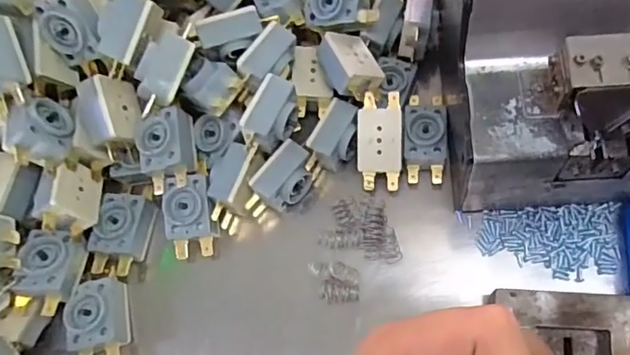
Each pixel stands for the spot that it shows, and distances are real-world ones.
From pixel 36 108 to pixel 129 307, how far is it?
0.396 feet

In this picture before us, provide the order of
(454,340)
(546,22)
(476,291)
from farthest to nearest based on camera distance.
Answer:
(476,291), (546,22), (454,340)

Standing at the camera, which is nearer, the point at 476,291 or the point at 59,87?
the point at 476,291

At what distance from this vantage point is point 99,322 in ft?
0.967

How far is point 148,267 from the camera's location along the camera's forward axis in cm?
32.9

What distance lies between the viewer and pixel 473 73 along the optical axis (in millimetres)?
245

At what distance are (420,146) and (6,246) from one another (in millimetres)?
230

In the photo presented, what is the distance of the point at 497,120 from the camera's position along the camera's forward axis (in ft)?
0.765

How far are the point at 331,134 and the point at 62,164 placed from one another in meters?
0.151

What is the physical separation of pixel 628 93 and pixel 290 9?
20.5 centimetres

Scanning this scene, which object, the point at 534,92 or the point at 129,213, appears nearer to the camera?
the point at 534,92

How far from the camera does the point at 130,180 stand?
34.6 cm

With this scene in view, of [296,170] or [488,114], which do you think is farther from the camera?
[296,170]

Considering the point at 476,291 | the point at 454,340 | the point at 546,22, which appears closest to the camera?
the point at 454,340

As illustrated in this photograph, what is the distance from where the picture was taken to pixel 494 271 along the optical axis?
0.926 feet

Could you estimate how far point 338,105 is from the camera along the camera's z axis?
12.49 inches

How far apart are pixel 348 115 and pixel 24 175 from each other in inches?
7.37

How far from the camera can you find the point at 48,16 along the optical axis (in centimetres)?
31.3

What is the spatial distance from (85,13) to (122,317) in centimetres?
17.0

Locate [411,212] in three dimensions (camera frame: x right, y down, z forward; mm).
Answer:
(61, 22, 309)

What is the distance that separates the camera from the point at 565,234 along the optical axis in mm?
277

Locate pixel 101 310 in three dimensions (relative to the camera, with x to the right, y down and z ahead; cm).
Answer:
(-11.5, 7.4, 29.7)

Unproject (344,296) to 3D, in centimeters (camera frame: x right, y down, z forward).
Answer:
(1.7, 6.7, 28.3)
